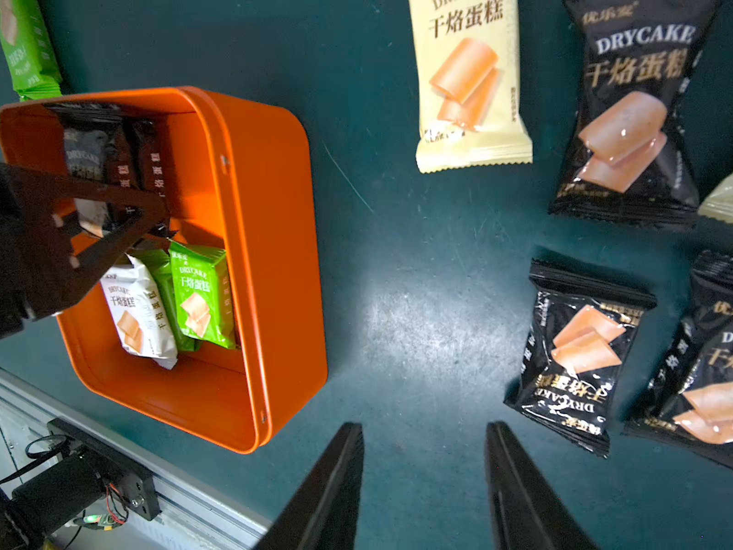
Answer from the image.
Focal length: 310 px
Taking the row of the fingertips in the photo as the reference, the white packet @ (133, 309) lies above it.
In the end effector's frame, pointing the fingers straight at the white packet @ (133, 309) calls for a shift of 21.3 cm to the left and 3.8 cm down.
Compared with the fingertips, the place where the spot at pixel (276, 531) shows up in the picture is lower.
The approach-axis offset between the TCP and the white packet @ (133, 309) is 12.9 cm.
